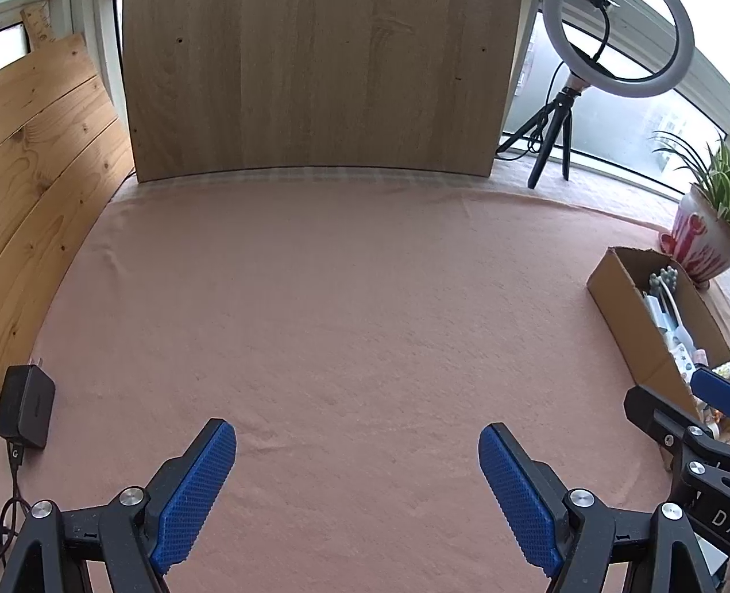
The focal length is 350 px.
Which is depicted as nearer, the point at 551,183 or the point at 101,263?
the point at 101,263

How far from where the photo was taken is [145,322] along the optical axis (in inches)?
11.02

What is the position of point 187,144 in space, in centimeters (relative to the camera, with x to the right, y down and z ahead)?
(-24.8, -22.0, 42.2)

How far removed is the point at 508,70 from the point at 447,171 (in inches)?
7.70

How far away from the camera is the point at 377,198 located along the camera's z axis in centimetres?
43.7

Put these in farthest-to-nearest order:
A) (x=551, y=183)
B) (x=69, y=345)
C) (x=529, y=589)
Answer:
(x=551, y=183) → (x=69, y=345) → (x=529, y=589)

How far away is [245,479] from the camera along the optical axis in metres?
0.21

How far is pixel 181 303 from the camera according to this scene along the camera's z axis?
0.978 ft

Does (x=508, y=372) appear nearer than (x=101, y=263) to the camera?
Yes

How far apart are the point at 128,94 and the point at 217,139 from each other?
0.16 metres

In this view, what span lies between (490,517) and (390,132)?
1.544ft

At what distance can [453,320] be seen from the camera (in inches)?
12.56

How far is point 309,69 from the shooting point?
1.279ft

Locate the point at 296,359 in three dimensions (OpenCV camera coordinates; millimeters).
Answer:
(-55, 50, 275)

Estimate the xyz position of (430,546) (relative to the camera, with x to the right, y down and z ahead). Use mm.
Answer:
(45, 165, 189)

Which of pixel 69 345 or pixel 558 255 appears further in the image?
pixel 558 255

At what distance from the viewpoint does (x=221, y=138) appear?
0.43 metres

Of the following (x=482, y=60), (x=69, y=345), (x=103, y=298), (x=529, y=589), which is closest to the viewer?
(x=529, y=589)

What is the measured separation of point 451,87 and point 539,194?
0.742 ft

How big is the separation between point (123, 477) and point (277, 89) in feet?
1.52

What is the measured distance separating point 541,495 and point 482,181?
0.52 m

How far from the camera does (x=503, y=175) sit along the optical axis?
54.1 cm

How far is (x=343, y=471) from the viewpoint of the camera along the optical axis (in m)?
0.22
